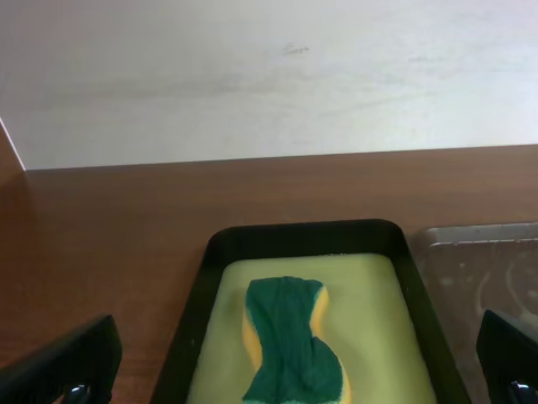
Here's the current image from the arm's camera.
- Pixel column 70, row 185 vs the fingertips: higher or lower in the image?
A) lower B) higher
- B)
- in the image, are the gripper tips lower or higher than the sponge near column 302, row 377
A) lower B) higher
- B)
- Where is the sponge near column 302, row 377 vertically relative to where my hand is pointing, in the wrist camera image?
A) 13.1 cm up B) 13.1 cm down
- B)
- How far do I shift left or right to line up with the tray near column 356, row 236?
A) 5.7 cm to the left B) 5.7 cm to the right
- B)
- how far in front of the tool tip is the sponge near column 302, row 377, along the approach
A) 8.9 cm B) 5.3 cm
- A)
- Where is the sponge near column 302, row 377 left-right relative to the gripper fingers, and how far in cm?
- 0.1 cm to the right
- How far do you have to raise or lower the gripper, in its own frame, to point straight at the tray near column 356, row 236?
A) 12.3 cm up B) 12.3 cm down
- B)
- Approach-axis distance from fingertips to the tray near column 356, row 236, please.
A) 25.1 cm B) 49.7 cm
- A)
